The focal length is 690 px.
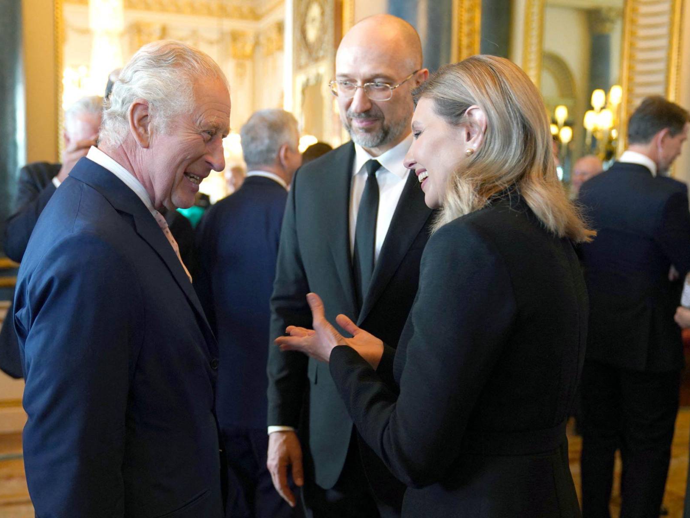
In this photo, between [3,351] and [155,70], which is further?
[3,351]

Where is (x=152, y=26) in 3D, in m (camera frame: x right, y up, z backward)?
(-3.71, 4.48, -13.20)

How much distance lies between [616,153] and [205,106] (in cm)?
645

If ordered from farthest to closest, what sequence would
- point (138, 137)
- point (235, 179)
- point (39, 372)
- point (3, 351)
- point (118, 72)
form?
point (235, 179)
point (3, 351)
point (118, 72)
point (138, 137)
point (39, 372)

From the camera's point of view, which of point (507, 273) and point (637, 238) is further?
point (637, 238)

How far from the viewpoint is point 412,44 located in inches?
77.1

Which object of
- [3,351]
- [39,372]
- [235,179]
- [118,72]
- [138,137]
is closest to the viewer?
[39,372]

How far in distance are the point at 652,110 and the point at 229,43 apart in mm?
12296

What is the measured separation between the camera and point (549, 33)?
21.8 feet

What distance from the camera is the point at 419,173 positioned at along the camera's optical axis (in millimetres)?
1451

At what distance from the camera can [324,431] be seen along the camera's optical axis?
190 cm

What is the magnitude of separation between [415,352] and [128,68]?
787 millimetres

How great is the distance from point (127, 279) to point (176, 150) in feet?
1.05

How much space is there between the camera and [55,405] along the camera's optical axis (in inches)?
44.5

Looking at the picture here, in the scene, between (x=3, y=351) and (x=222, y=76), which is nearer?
(x=222, y=76)

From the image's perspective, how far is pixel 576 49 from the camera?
6.86 metres

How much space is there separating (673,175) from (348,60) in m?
5.46

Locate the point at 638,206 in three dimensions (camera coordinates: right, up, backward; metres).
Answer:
(1.31, 0.23, -3.06)

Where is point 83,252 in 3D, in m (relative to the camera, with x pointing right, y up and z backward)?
(-0.43, 0.01, -1.14)

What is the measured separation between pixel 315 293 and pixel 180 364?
2.18 feet

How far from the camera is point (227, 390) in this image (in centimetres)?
292

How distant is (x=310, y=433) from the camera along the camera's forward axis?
6.44 feet

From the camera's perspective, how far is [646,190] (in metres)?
3.05
